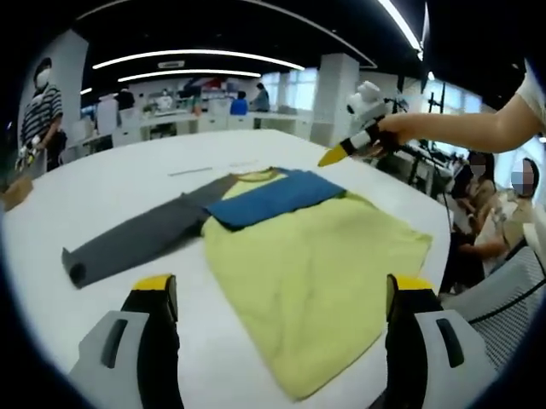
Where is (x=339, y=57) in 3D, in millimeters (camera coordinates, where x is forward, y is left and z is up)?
(2992, -1352, 3285)

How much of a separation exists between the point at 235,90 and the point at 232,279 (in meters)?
5.699

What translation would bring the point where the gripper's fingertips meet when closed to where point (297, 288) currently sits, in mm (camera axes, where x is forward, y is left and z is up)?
(66, -22, -49)

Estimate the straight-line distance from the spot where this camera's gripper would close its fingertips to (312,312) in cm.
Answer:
8.5

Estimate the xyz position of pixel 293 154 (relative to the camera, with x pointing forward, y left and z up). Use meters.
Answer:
(0.679, -0.048, 0.180)

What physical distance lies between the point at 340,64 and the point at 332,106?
1089 millimetres

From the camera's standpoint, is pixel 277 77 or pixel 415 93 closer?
pixel 415 93

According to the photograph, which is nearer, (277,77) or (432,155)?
(432,155)

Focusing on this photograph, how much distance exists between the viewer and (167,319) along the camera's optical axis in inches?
2.38

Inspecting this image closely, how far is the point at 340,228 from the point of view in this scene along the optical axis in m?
0.301

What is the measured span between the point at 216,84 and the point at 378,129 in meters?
6.118

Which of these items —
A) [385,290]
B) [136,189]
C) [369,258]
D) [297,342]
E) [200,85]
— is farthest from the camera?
[200,85]

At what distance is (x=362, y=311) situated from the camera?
0.162m

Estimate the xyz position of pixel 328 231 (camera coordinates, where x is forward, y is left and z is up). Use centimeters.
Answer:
(29.2, -8.0, -5.0)

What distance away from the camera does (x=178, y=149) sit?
0.624 m

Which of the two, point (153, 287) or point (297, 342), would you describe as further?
point (297, 342)

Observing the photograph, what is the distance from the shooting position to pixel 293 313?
6.37 inches

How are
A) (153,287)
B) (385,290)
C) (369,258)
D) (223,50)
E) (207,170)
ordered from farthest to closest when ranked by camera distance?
(223,50)
(207,170)
(369,258)
(385,290)
(153,287)

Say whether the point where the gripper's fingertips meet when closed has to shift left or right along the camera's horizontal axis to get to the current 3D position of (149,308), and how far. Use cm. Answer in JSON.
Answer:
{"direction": "left", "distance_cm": 5.8}

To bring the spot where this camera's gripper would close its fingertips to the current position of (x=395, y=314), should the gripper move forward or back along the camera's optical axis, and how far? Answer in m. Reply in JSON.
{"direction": "back", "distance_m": 0.060}

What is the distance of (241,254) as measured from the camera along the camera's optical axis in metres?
0.228

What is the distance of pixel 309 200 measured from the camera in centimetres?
36.0

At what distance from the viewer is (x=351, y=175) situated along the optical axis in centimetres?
55.8

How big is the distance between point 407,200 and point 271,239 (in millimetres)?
443

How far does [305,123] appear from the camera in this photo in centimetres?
298.3

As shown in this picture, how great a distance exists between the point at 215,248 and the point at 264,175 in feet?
0.864

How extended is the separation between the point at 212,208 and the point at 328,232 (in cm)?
20.3
